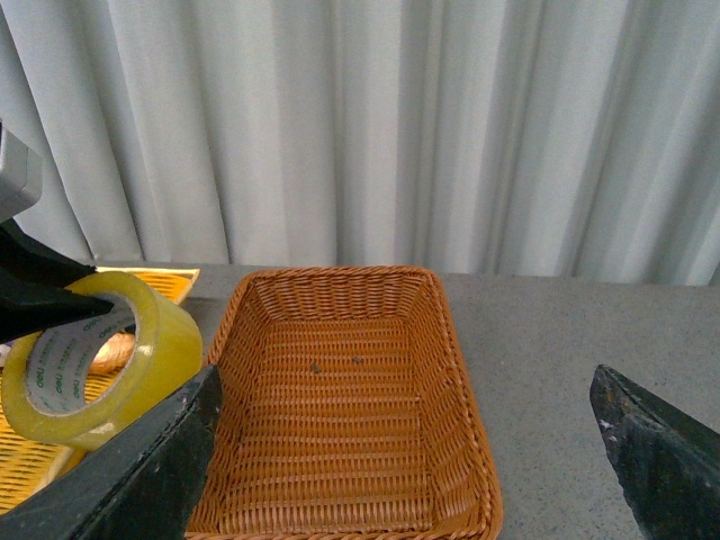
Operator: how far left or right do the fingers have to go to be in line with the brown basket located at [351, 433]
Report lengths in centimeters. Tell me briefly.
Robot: 1.7 cm to the left, approximately.
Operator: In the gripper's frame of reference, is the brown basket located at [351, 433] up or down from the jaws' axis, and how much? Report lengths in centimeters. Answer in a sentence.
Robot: Jog 25.8 cm down.
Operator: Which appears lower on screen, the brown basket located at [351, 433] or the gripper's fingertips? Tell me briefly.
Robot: The brown basket located at [351, 433] is lower in the image.
